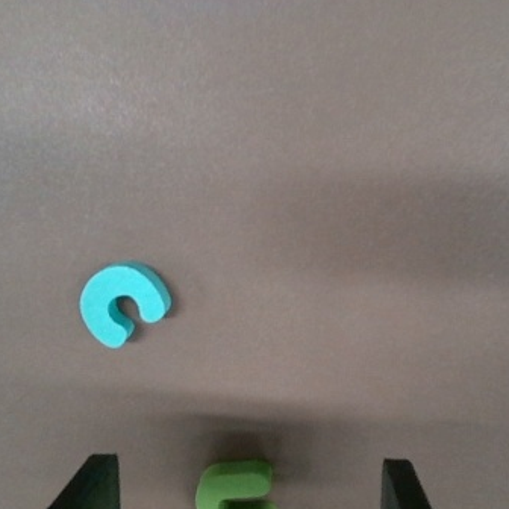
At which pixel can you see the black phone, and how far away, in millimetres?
No black phone in view, so I can't say.
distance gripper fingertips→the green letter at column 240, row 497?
around 31 millimeters
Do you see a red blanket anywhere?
nope
